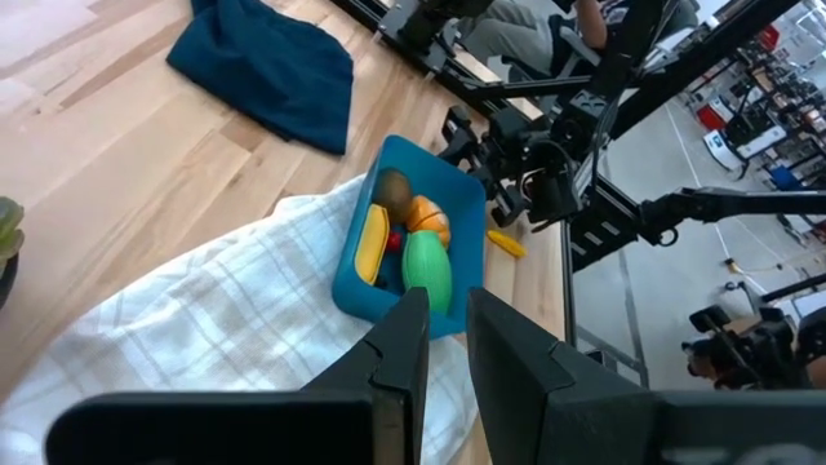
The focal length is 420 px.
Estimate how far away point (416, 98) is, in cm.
66.7
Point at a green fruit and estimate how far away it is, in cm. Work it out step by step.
Location: (426, 262)
Edge pixels: (403, 271), (451, 271)
Span in pixels = 451 - 403 = 48 px
Real span ≈ 4.6 cm
Depth = focal length × real span / span in pixels = 420 × 4.6 / 48 = 40.2 cm
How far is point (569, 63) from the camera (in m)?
1.928
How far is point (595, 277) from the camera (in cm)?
249.2
